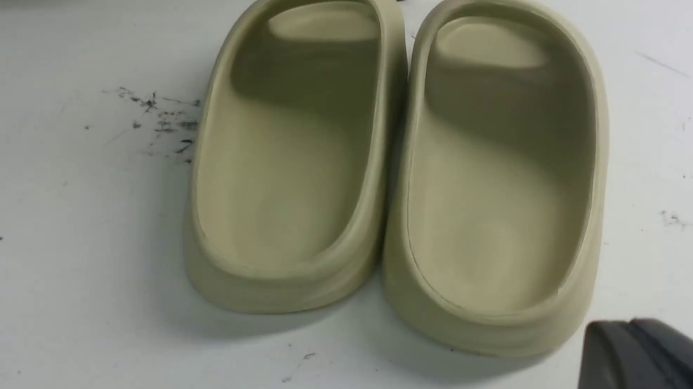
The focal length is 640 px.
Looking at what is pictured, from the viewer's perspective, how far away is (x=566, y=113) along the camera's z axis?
31.1 cm

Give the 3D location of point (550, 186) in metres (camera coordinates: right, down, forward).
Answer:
(0.094, -0.004, 0.291)

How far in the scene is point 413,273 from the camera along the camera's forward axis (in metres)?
0.242

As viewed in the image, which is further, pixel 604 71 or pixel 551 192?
pixel 604 71

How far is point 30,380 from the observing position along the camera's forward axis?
0.825ft

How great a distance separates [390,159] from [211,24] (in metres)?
0.221

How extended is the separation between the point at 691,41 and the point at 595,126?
21.0 cm

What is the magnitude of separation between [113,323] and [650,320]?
0.744ft

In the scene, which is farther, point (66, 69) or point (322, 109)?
point (66, 69)

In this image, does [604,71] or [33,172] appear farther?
[604,71]

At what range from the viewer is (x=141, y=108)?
388 mm

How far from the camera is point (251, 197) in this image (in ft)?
0.982

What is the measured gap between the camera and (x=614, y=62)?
1.376 ft

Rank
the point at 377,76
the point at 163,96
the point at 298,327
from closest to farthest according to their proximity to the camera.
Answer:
the point at 298,327, the point at 377,76, the point at 163,96

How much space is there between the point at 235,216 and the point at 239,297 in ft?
0.146

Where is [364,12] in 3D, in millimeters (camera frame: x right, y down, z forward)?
(9, -97, 342)

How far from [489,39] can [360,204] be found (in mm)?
120

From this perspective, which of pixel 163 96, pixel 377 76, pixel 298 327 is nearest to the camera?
pixel 298 327

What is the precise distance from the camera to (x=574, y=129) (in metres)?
0.302

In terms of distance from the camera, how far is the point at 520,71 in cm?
32.7

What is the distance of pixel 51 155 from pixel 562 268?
27.4 cm

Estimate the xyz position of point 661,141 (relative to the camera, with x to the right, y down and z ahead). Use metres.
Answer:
(0.177, -0.030, 0.356)

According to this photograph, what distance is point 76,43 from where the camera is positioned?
44.9cm
